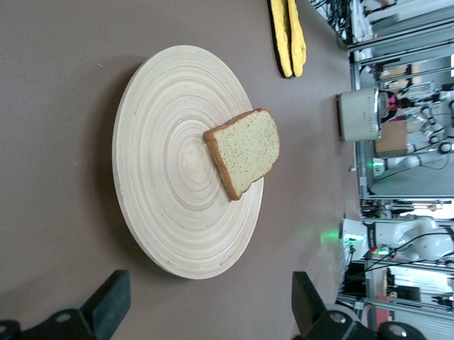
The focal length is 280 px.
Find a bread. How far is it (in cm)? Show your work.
Position in the image: (243, 145)
Edge pixels: (234, 117), (259, 178)
Apparent size = √((259 − 234)² + (178 − 117)²) = 66 px
True size ≈ 11.0 cm
Depth = focal length × true size ÷ apparent size = 280 × 11.0 ÷ 66 = 46.7 cm
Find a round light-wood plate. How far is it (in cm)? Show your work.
Position in the image: (194, 231)
Edge pixels: (168, 49), (204, 277)
Apparent size = √((204 − 168)² + (277 − 49)²) = 231 px
True size ≈ 27.4 cm
Depth = focal length × true size ÷ apparent size = 280 × 27.4 ÷ 231 = 33.2 cm
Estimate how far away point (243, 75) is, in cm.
54.1
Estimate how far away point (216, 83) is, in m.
0.404
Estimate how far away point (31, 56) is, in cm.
22.4
